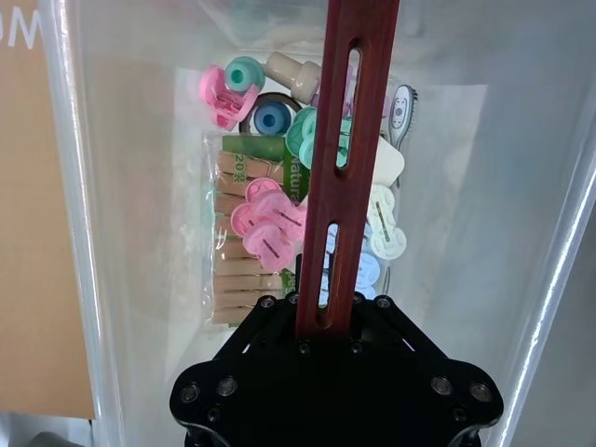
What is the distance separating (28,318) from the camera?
0.46m

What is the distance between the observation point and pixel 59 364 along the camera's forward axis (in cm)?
48.7

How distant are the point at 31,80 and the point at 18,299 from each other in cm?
26.7

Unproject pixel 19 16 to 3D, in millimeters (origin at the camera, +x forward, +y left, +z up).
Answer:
(359, 274, 206)

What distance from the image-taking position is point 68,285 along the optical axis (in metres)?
0.45

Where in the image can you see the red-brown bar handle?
[345, 159]

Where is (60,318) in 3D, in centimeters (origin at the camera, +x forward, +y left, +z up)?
(46.5, 30.2, -12.0)

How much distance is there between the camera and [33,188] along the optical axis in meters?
0.41

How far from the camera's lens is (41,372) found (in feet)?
1.61

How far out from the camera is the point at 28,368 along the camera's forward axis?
48.7cm

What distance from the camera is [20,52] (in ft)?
1.21

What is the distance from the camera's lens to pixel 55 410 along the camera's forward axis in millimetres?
509
